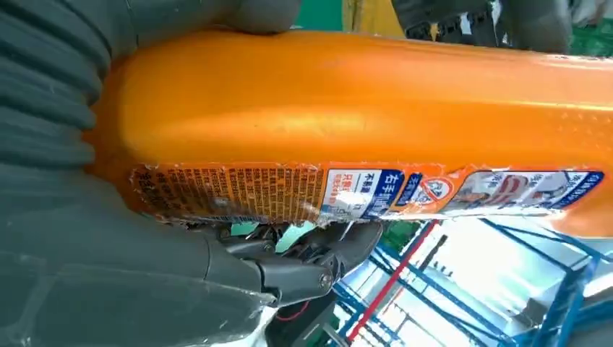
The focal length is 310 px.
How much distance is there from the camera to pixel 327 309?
41.31 inches

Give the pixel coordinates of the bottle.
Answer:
[361, 109]
